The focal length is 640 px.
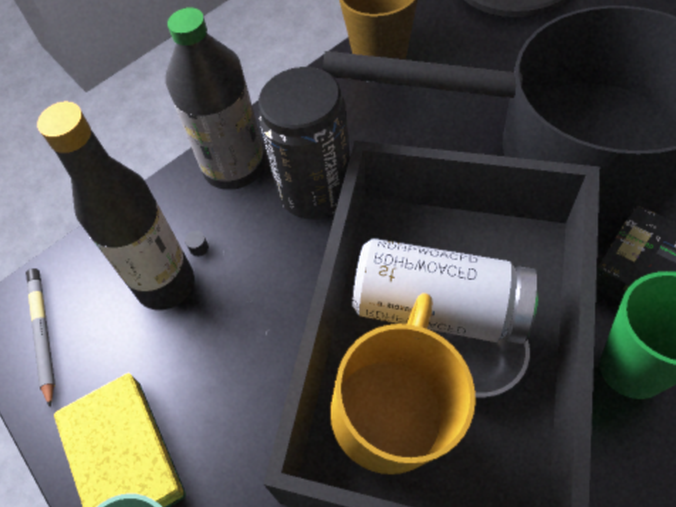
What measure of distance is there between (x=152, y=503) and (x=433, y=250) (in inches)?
10.57

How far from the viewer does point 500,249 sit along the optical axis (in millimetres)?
593

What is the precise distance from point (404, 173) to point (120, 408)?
0.318 m

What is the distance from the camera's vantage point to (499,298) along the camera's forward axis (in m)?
0.473

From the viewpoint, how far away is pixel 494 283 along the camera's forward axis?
0.476 m

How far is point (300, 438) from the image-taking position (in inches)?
19.13

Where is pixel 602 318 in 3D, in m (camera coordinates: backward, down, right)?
(-0.557, 0.053, 0.216)

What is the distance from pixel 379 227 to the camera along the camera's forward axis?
0.613 meters

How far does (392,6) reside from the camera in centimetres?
70.4

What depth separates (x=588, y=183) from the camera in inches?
21.06

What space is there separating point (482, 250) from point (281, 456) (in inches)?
10.48

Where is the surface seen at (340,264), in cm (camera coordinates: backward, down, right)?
(-54.2, 0.9, 0.1)

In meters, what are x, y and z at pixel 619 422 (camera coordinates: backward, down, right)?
(-0.515, 0.127, 0.211)

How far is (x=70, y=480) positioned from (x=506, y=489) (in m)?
0.343

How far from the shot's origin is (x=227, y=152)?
60.3 centimetres

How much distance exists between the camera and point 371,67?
56.4cm

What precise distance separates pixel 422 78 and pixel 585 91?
0.206 metres
